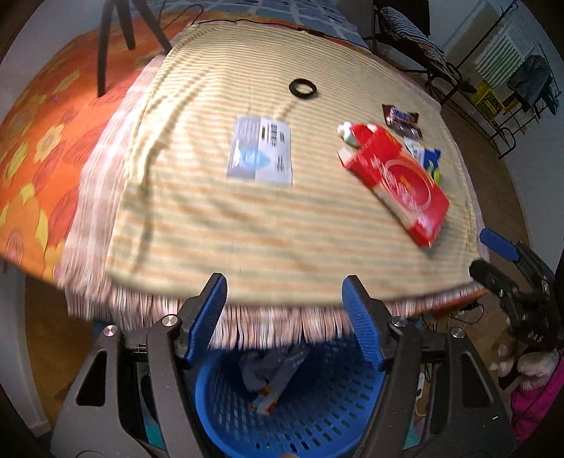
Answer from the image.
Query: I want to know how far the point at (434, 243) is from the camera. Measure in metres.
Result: It's roughly 0.232m from the lens.
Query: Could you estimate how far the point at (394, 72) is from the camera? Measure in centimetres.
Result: It's roughly 38.3cm from the lens.
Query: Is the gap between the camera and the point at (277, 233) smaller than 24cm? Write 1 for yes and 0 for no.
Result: 1
